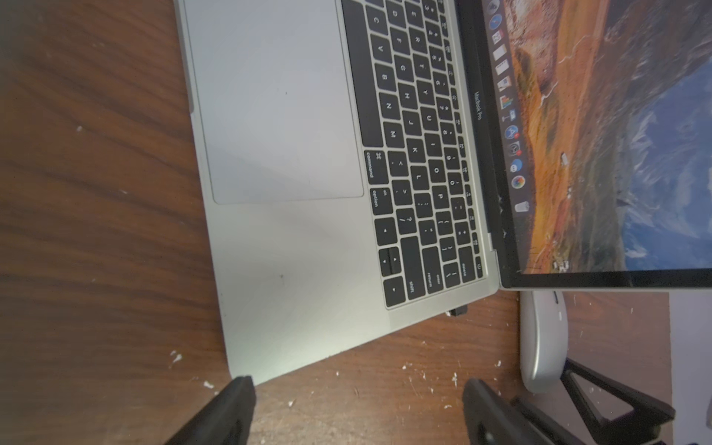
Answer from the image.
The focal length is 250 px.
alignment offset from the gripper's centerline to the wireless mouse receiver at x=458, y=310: 9cm to the right and 7cm down
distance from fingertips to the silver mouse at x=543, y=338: 23cm
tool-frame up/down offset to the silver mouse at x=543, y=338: 10cm down
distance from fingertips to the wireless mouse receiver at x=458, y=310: 15cm
